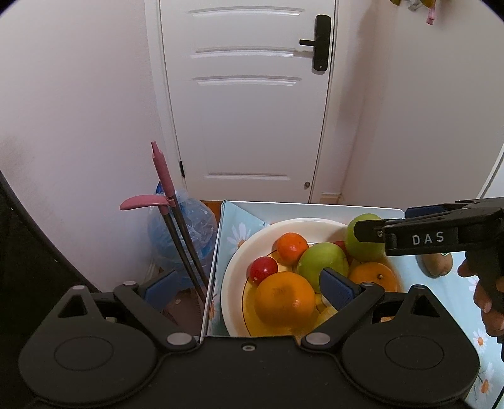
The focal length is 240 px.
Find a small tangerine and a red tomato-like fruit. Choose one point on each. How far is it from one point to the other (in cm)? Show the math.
Small tangerine: at (291, 247), depth ≈ 26.0 cm
Red tomato-like fruit: at (264, 269), depth ≈ 24.4 cm
Difference across the image ≈ 3.7 cm
Depth difference = 26.0 − 24.4 = 1.6 cm
Total distance = √(difference across the image² + depth difference²) = √(3.7² + 1.6²) = 4.0 cm
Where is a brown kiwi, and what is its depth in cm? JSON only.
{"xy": [436, 263], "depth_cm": 24.6}
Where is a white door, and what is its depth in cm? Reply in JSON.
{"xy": [249, 103], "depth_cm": 103.4}
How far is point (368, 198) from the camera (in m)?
1.005
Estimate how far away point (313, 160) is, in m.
1.248
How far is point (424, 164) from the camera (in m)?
0.570
